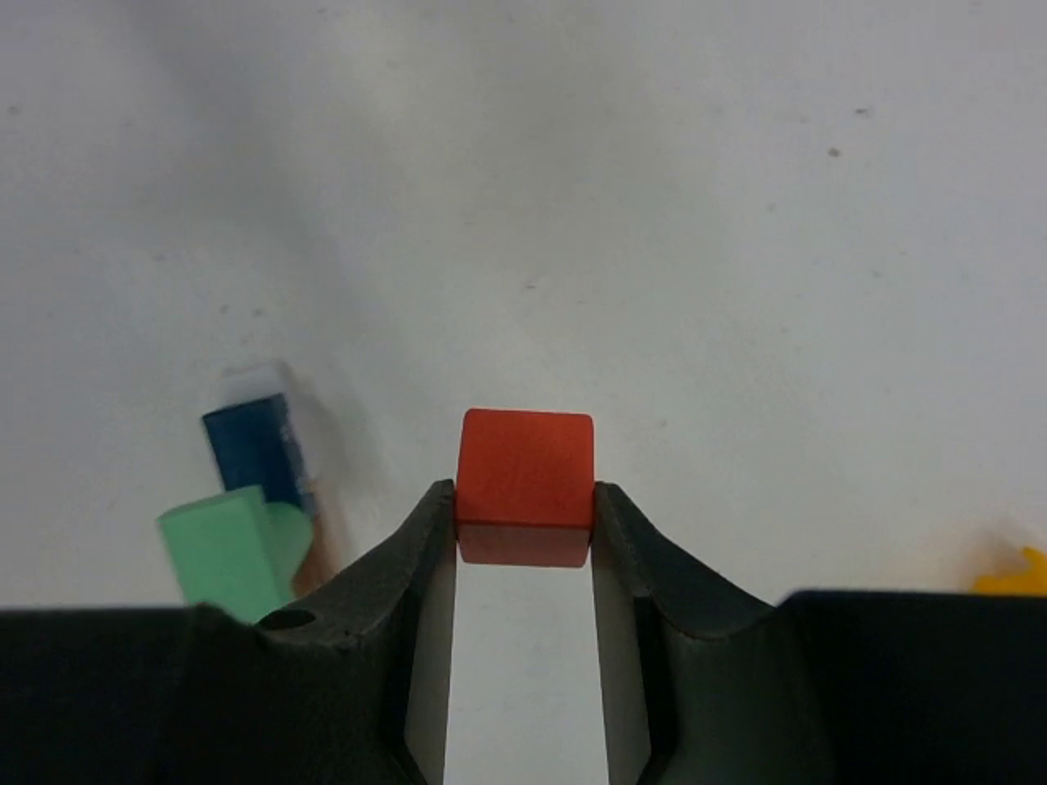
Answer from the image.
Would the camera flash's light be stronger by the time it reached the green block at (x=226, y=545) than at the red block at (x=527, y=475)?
no

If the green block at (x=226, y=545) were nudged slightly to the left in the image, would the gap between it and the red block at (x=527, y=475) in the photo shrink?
no

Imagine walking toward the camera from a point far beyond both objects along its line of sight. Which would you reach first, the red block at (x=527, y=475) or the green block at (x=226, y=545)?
the green block

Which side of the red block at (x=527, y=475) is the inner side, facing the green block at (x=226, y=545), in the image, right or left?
left

